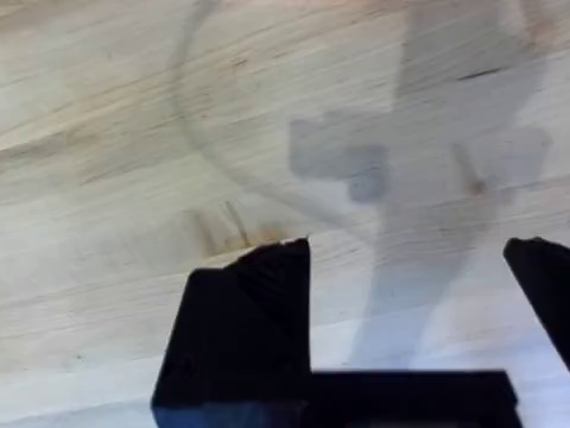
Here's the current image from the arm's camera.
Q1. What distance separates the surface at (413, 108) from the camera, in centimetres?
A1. It's about 32.0 centimetres away.

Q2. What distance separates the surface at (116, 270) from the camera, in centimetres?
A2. It's about 41.0 centimetres away.

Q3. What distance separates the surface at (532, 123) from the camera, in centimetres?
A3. It's about 31.0 centimetres away.

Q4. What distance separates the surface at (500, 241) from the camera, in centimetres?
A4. It's about 34.5 centimetres away.

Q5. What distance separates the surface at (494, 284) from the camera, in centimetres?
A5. It's about 35.9 centimetres away.

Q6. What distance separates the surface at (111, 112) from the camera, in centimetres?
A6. It's about 35.8 centimetres away.

